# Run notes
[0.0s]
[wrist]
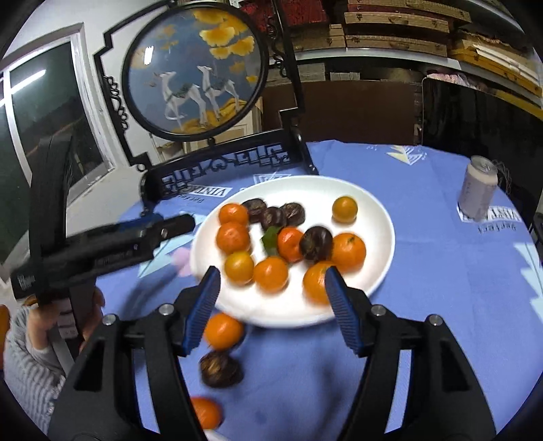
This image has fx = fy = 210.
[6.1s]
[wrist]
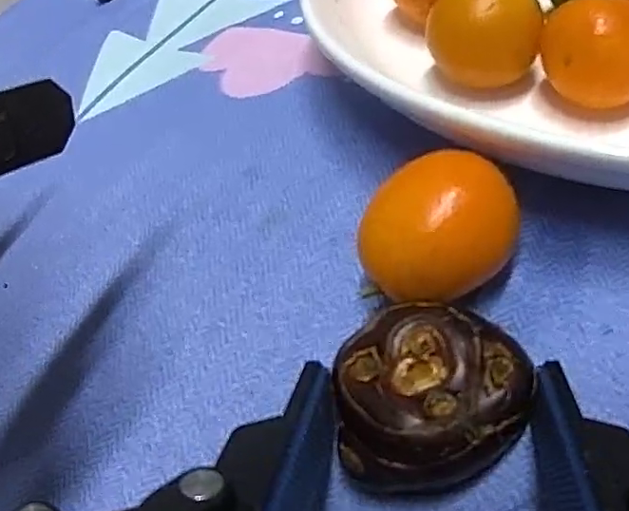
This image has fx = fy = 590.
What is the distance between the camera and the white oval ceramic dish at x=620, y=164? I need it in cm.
Approx. 11.3 centimeters
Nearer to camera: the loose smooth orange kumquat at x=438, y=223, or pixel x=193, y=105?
The loose smooth orange kumquat at x=438, y=223
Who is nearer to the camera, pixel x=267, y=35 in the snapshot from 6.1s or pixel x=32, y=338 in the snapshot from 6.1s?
Pixel x=32, y=338 in the snapshot from 6.1s
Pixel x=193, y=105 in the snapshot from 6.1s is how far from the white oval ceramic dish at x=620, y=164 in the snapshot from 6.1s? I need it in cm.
Approx. 17.5 centimeters
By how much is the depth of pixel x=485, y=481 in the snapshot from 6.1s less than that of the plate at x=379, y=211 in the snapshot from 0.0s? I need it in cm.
13.0 centimeters
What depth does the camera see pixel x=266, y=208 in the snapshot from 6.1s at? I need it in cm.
Approx. 18.5 centimeters
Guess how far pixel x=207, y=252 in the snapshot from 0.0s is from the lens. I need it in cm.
Approx. 26.5 centimeters
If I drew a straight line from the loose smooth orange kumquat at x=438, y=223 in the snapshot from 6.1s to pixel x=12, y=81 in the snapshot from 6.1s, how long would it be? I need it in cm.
Approx. 30.4 centimeters
